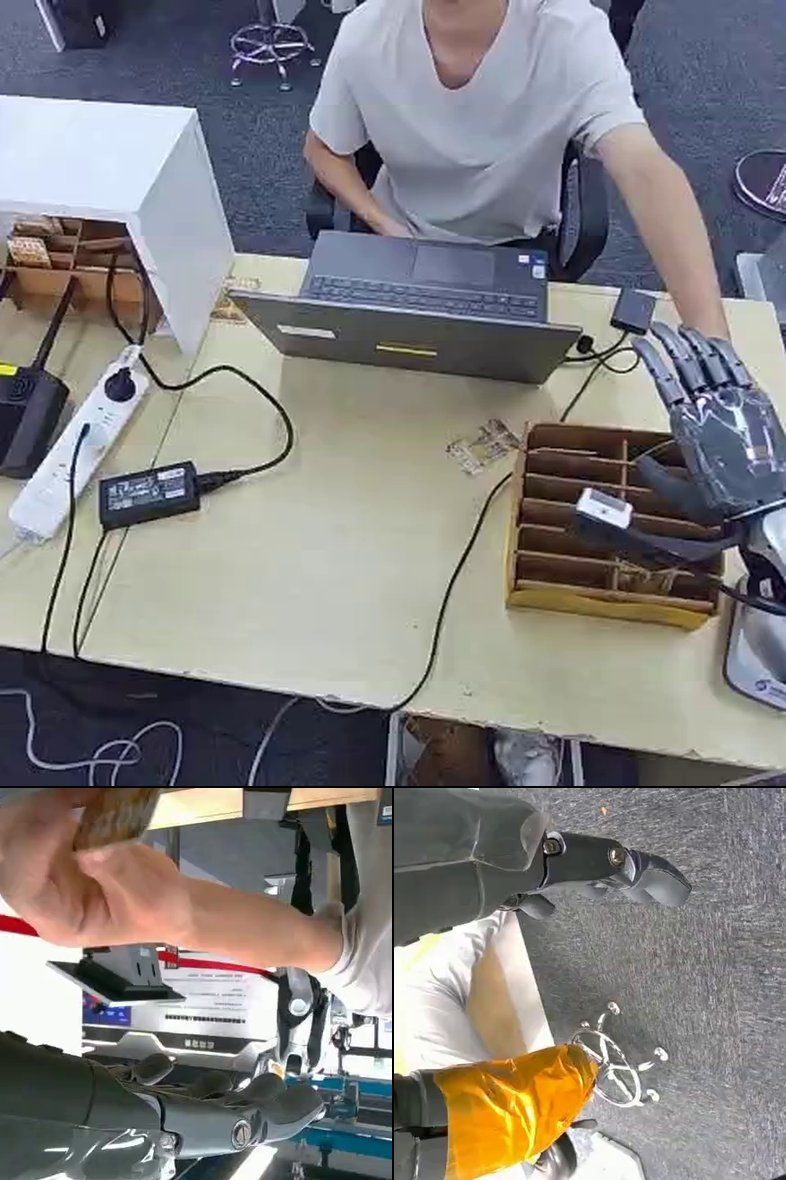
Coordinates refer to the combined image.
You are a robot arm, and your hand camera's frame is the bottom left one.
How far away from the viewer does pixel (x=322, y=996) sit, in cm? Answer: 198
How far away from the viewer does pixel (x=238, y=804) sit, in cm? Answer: 45
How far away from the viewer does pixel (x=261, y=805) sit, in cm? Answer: 41
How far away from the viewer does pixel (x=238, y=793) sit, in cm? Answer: 42
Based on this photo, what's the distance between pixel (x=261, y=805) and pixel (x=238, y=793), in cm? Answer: 3
